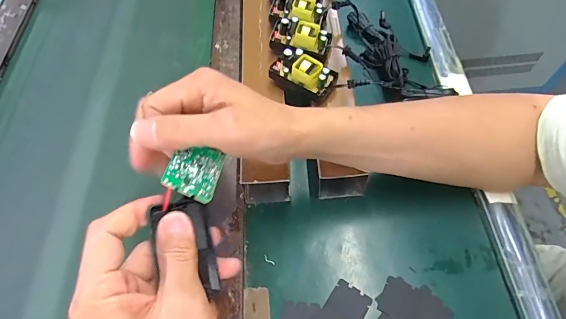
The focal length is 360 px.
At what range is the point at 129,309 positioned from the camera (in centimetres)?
20.8

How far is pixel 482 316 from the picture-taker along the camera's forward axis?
1.080 ft

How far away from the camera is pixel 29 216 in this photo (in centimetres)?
41.0

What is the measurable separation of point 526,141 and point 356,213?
17.6cm

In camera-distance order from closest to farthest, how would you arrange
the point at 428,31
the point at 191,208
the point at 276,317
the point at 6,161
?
1. the point at 191,208
2. the point at 276,317
3. the point at 6,161
4. the point at 428,31

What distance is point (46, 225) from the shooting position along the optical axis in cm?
40.8

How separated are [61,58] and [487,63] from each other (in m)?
1.255

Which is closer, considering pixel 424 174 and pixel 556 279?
pixel 424 174

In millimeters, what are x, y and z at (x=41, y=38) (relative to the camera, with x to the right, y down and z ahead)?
(-372, -187, 549)

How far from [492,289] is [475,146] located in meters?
0.137

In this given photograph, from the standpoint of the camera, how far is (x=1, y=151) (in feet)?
1.447

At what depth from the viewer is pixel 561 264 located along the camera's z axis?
0.470m

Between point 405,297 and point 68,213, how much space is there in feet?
1.260

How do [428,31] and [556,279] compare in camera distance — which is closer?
[556,279]

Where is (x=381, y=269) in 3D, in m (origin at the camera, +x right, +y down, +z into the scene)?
(0.098, 0.109, 0.355)

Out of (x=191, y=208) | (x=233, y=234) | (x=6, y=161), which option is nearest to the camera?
(x=191, y=208)

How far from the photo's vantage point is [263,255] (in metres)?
0.367

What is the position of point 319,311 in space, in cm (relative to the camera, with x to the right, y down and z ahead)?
(3.5, 14.5, 33.9)

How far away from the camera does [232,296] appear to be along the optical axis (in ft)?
1.127

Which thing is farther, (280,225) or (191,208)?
(280,225)

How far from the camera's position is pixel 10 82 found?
50.1cm

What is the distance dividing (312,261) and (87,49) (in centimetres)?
45.6

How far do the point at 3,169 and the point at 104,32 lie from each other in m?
0.248
